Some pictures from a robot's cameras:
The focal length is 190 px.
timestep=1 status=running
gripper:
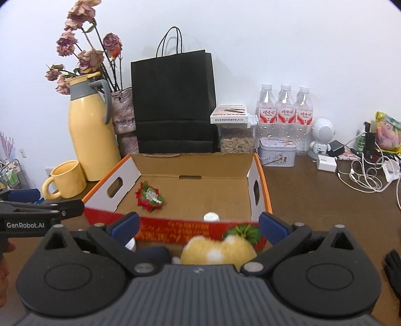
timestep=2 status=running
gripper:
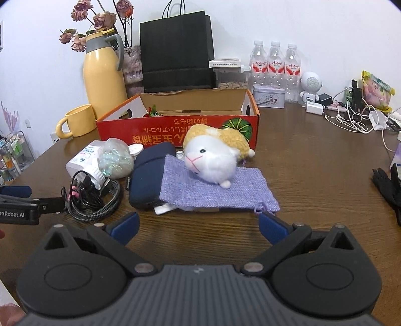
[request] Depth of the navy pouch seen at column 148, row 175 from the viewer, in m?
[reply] 0.236
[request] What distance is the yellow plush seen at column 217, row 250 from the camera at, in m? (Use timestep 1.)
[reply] 0.207
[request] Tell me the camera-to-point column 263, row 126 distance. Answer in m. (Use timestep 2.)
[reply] 0.427
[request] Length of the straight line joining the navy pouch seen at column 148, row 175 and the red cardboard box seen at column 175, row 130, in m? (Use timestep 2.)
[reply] 0.124
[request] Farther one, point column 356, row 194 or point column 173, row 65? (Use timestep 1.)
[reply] point column 173, row 65
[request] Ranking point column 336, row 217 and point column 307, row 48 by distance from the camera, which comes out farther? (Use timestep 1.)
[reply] point column 307, row 48
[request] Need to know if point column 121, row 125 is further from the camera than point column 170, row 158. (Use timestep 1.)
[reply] Yes
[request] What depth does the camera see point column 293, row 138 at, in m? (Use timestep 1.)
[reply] 0.543
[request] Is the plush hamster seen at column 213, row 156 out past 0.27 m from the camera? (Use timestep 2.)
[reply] No
